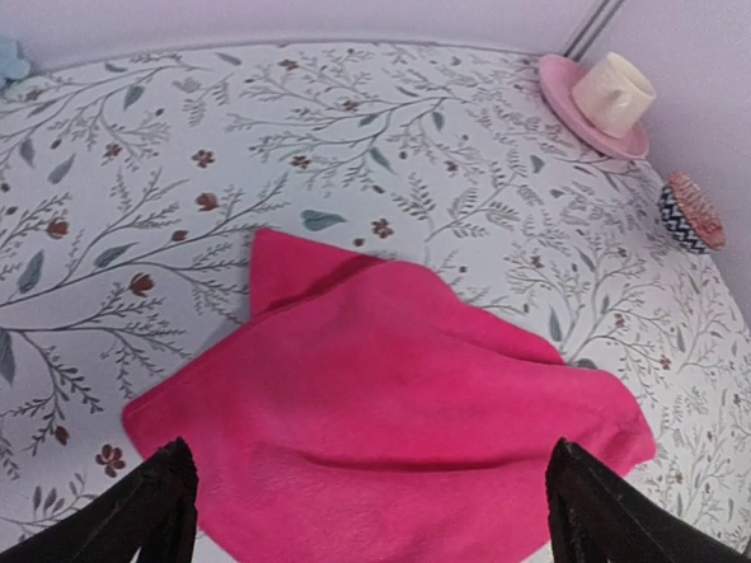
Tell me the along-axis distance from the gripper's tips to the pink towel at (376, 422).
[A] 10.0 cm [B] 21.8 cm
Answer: [A]
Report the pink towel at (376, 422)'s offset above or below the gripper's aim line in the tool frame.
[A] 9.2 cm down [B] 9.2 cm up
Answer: [A]
